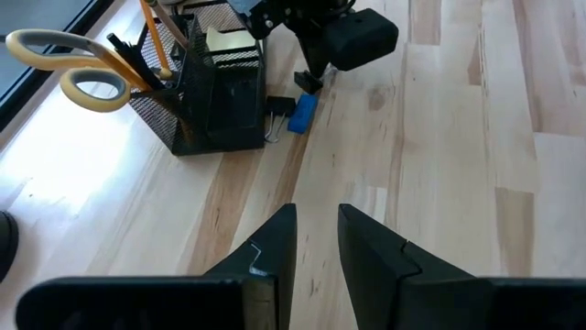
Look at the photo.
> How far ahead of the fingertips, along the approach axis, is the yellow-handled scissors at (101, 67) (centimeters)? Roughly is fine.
13 cm in the pointing direction.
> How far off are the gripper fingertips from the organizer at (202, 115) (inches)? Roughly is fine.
9 in, roughly.
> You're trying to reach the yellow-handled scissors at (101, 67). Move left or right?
Left, that's it.
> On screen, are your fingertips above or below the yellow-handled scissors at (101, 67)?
The fingertips appear below the yellow-handled scissors at (101, 67) in the image.
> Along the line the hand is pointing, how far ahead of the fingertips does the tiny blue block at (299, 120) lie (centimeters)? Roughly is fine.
About 23 cm.
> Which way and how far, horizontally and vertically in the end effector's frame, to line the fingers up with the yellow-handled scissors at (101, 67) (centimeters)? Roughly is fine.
It's 15 cm left and 5 cm up in the gripper's frame.
